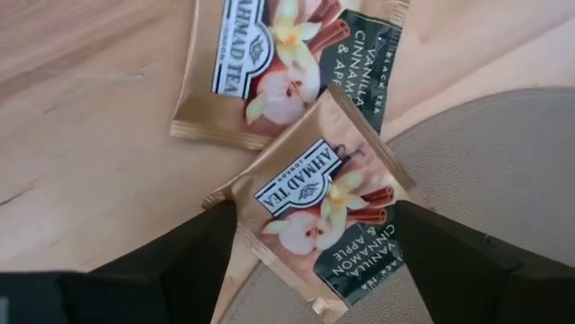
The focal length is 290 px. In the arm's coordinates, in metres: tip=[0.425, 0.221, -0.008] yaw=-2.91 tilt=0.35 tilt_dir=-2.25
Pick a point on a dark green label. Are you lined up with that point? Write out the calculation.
Dark green label: at (360, 261)
Spot straight below the gripper: (316, 215)
Error right in the image ≈ 0.016 m
Error up in the image ≈ -0.017 m
Image right, in the arm's axes = (cos(yaw), sin(yaw)) = (cos(-2.91), sin(-2.91)) = (-0.973, -0.230)
Image up, in the arm's axes = (-sin(yaw), cos(yaw)) = (0.230, -0.973)
Move = error right · image right + error up · image up = 0.016 · (-0.973, -0.230) + (-0.017) · (0.230, -0.973) = (-0.019, 0.013) m
Target = tip + move = (0.425, 0.221) + (-0.019, 0.013) = (0.406, 0.234) m
Length of the move = √((-0.019)² + 0.013²) = 0.023 m
Lined up (within 0.02 m)? 0.023 ≥ 0.02, so no
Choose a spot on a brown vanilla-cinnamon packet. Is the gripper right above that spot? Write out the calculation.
Brown vanilla-cinnamon packet: at (276, 49)
Spot straight below the gripper: (316, 215)
Error right in the image ≈ -0.017 m
Error up in the image ≈ 0.057 m
Image right, in the arm's axes = (cos(yaw), sin(yaw)) = (cos(-2.91), sin(-2.91)) = (-0.973, -0.230)
Image up, in the arm's axes = (-sin(yaw), cos(yaw)) = (0.230, -0.973)
Move = error right · image right + error up · image up = -0.017 · (-0.973, -0.230) + 0.057 · (0.230, -0.973) = (0.030, -0.052) m
Target = tip + move = (0.425, 0.221) + (0.030, -0.052) = (0.455, 0.169) m
Length of the move = √(0.030² + (-0.052)²) = 0.060 m
Lined up (within 0.02 m)? 0.060 ≥ 0.02, so no
